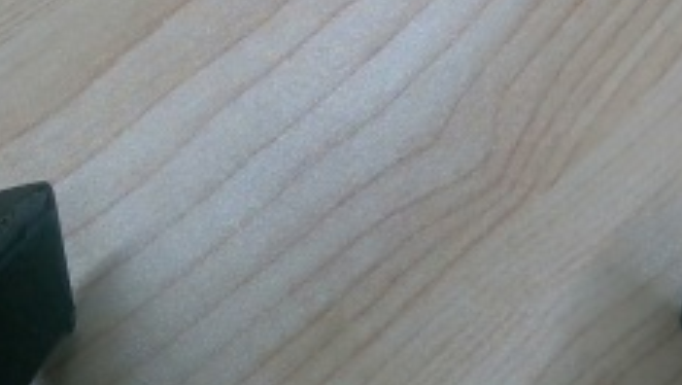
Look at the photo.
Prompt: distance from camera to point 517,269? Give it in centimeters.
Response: 10.1 cm

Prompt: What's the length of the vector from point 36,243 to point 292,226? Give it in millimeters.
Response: 39 mm

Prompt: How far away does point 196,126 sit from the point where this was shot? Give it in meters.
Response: 0.109 m

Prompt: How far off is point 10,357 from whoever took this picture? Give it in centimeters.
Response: 7.1 cm

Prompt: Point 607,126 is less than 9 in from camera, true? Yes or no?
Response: yes

